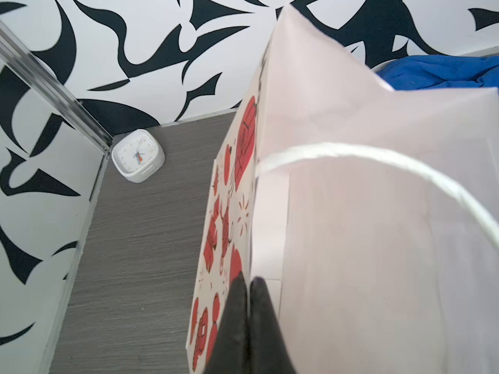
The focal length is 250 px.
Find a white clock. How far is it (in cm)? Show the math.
Position in the image: (139, 156)
Opposite edges: (124, 138), (151, 174)
Size in pixels = √((151 − 124)² + (174 − 138)²) = 45 px
True size ≈ 10.0 cm
Distance = focal length × true size / size in pixels = 250 × 10.0 / 45 = 55.6 cm
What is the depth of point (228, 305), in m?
0.080
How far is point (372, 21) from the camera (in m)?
0.497
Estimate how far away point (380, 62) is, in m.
0.562
